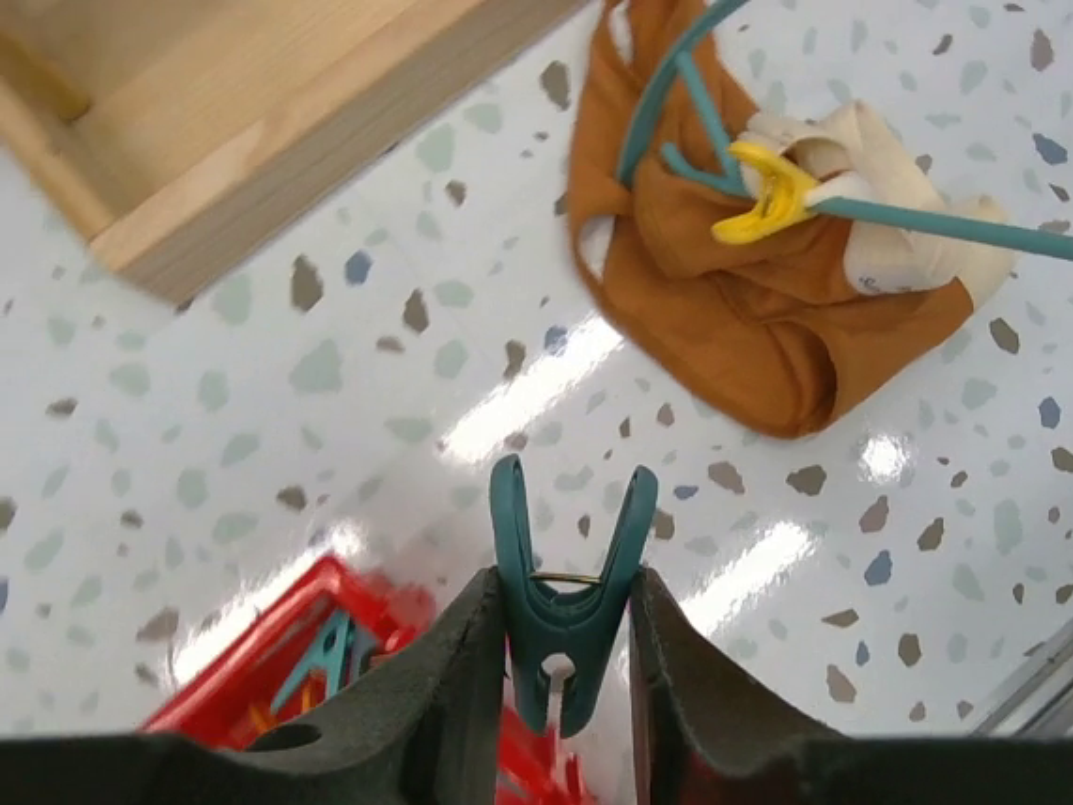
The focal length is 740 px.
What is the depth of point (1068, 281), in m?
0.379
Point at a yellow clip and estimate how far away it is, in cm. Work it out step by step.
Pixel: (778, 207)
Opposite edges: (759, 239), (776, 154)
Size in the image = sqrt((776 - 759)^2 + (239 - 154)^2) = 87 px
Physical size: about 2.9 cm
Depth = focal length * physical size / size in the image = 740 * 2.9 / 87 = 24.7 cm
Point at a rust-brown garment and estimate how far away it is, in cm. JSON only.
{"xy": [761, 328], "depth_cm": 36.0}
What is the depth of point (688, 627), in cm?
10.9
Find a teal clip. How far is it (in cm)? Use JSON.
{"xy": [549, 621], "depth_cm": 13.8}
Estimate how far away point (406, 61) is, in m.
0.306
